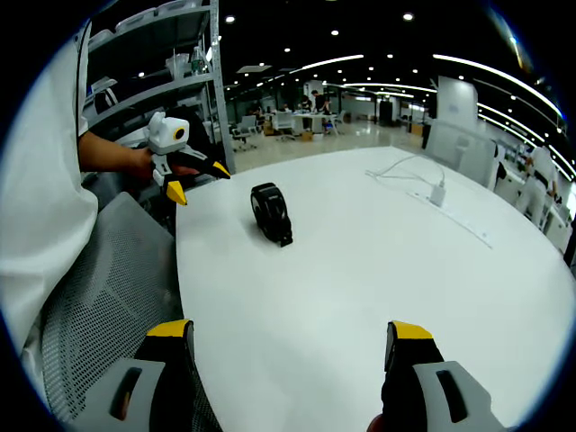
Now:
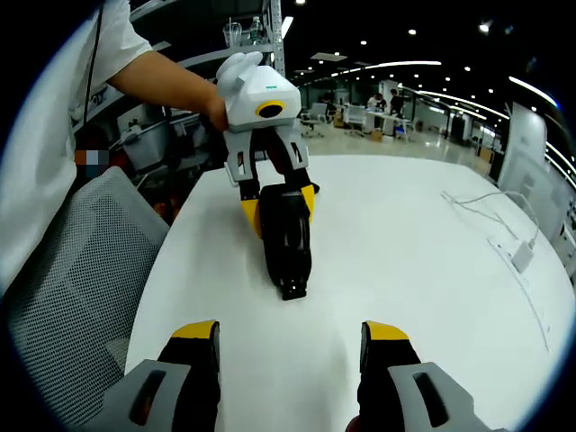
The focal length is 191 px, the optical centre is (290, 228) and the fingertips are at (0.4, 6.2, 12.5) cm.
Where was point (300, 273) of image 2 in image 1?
[286, 230]
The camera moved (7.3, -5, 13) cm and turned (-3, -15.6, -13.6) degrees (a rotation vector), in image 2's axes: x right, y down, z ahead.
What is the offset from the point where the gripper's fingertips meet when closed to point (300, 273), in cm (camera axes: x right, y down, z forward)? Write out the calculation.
Match in image 1: (286, 230)
Lens distortion: small
Corrected for the turn = (286, 230) rotated by (3, 15.6, 13.6) degrees = (339, 225)
Parallax in y = 225 - 273 = -48 px
Pixels from centre = 225 - 228 = -3 px
Depth = (focal length * move down - pixels from centre * move ahead) / parallax = (191 * (-5) - (-3) * 13) / (-48) = (-955 - (-39)) / (-48) = -916 / (-48) = 19.1 cm
Right of the camera = (x - centre x) * depth / focal length = (300 - 290) * 19.1 / 191 = 1.0 cm
Down from the camera = (y - centre y) * depth / focal length = (273 - 228) * 19.1 / 191 = 4.5 cm
From the fingertips = (right, down, depth) - fingertips = (1.0, 4.5, 19.1) - (0.4, 6.2, 12.5) = (0.6, -1.7, 6.6) cm
Between the fingers? no
